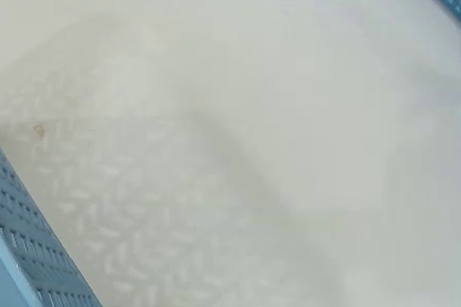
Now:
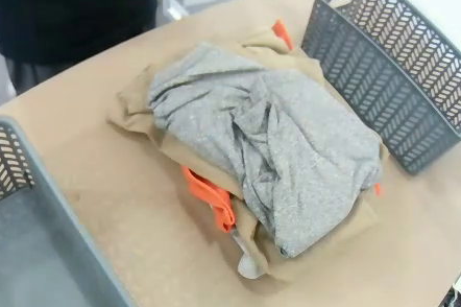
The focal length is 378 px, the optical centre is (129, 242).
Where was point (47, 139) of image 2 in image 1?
[0, 56]
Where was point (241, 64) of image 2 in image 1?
out of view
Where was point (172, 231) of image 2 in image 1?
[190, 172]
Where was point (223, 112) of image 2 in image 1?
out of view
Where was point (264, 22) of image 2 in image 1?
out of view
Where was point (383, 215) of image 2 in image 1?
out of view
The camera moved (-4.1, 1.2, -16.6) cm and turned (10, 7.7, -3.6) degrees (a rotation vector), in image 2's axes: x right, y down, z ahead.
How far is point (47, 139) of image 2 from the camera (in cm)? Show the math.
In image 1: (0, 56)
Lens distortion: too large to triangulate
Estimated depth ≈ 47.3 cm
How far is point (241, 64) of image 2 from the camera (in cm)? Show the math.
In image 1: out of view, so can't triangulate
Estimated depth ≈ 37.0 cm
